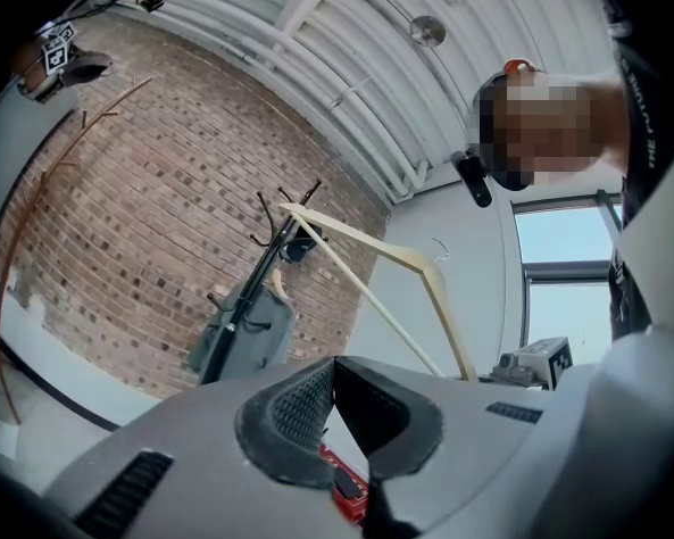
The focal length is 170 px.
Compute the depth of the spot at pixel (394, 241) in camera coordinates. Measure in centimeters. Roughly is fine. Answer in JSON.
Answer:
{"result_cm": 164}
please estimate depth for the rack @ (258, 276)
Measure in centimeters. Roughly is fine. Answer in JSON.
Answer:
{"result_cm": 69}
Between the spot at pixel (283, 285) and the rack @ (258, 276), what's the distance (centimeters)? Roughly is fine. Answer in JSON.
Answer:
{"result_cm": 38}
Estimate the camera's range to the spot at pixel (434, 329). Measure in centimeters. Roughly is fine. Answer in JSON.
Answer:
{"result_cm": 103}
Say the depth of the spot at pixel (346, 159). Measure in centimeters. Roughly is fine. Answer in JSON.
Answer:
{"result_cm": 146}
The spot at pixel (389, 273) — depth (centimeters)? Roughly is fine. Answer in JSON.
Answer:
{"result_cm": 150}
What depth does the camera see the spot at pixel (467, 230) at (centimeters)? Roughly is fine. Answer in JSON.
Answer:
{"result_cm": 121}
Q: distance between the spot at pixel (389, 273) and the spot at pixel (467, 230) (centimeters)? Roughly is fine. Answer in JSON.
Answer:
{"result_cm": 76}
